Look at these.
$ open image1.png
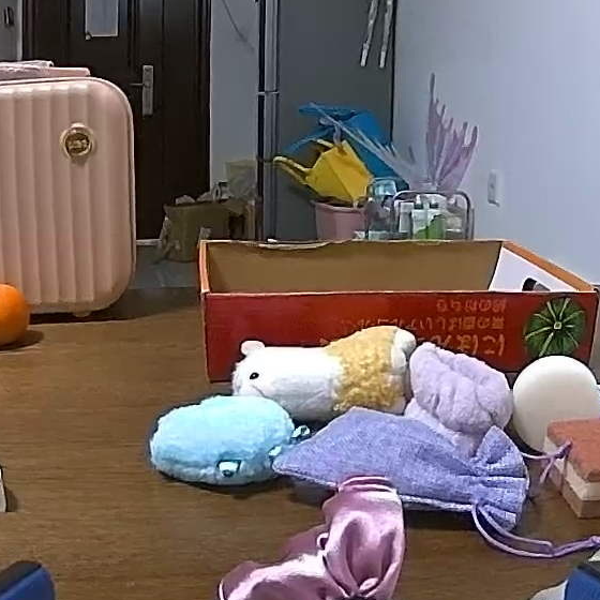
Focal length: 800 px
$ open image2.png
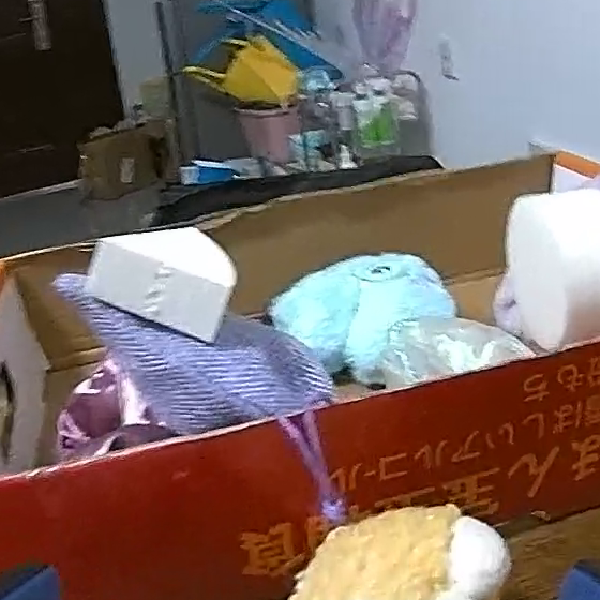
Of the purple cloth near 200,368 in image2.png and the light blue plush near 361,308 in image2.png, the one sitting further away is the light blue plush.
